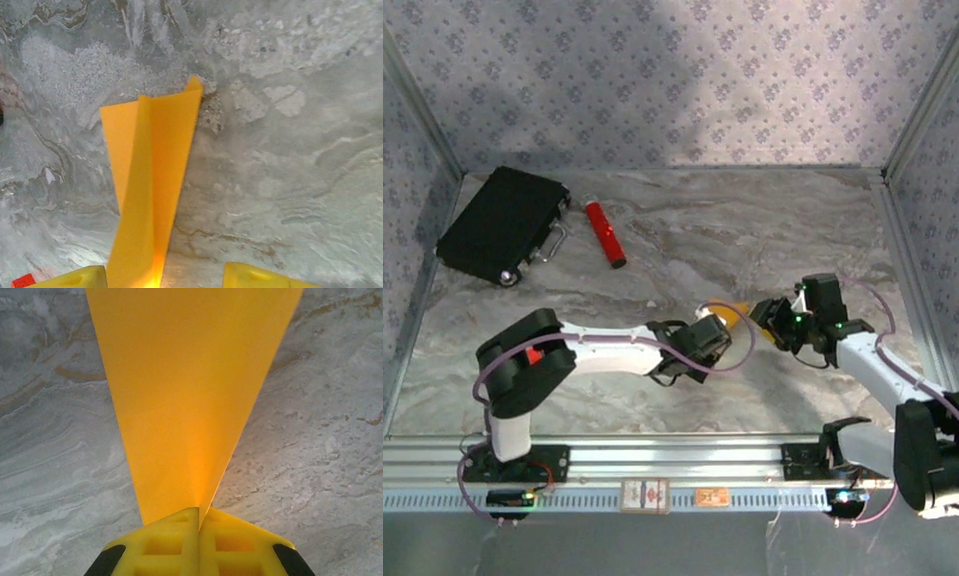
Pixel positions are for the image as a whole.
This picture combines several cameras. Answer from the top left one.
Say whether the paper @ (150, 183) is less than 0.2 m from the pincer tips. Yes.
